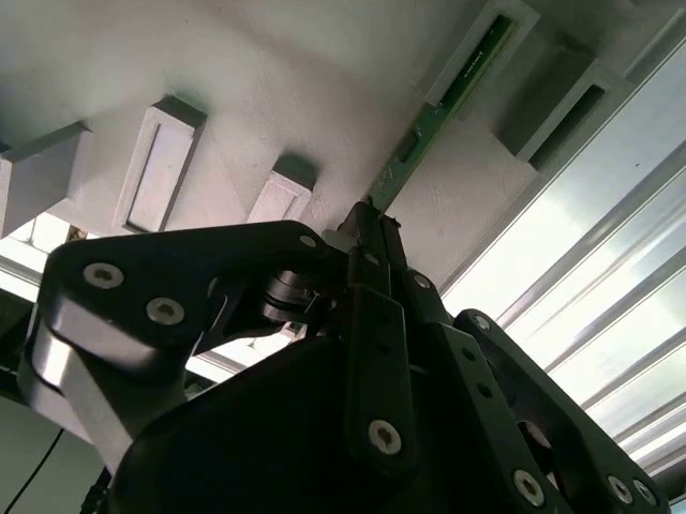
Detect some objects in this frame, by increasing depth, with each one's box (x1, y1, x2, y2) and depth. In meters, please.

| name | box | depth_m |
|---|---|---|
| gray rectangular slotted block | [496, 48, 626, 170] | 0.126 |
| gray rectangular slotted block | [417, 0, 539, 106] | 0.139 |
| gray rectangular slotted block | [0, 123, 87, 238] | 0.147 |
| gray rectangular slotted block | [114, 96, 206, 232] | 0.152 |
| gray rectangular slotted block | [247, 154, 316, 223] | 0.162 |

